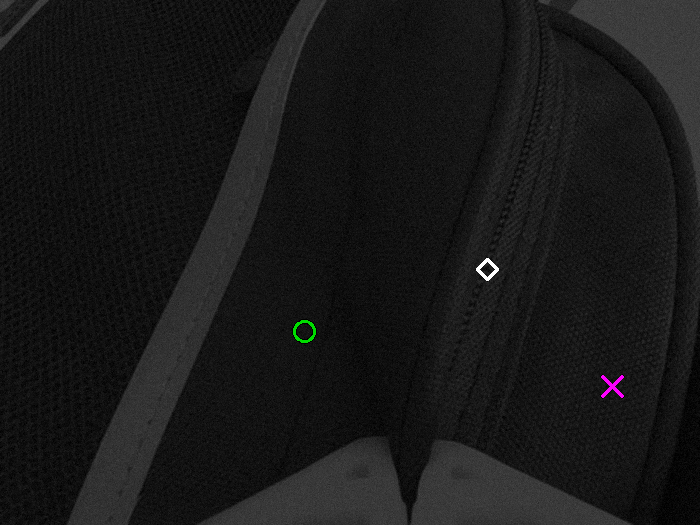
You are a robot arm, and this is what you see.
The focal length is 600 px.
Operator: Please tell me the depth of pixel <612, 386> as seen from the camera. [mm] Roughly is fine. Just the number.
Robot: 111
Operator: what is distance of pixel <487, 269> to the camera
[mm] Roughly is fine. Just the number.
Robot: 96
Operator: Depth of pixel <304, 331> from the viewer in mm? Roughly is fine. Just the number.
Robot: 123
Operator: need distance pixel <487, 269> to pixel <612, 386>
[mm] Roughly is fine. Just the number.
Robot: 39
